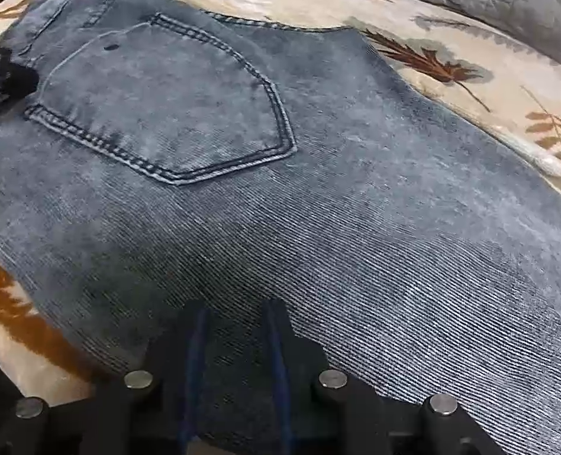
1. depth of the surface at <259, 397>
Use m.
That's 0.108 metres.
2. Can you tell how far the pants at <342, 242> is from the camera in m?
0.142 metres from the camera.
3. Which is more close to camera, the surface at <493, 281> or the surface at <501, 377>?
The surface at <501, 377> is closer.
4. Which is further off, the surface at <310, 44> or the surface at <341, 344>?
The surface at <310, 44> is further.
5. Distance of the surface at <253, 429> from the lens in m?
It's about 0.103 metres away.
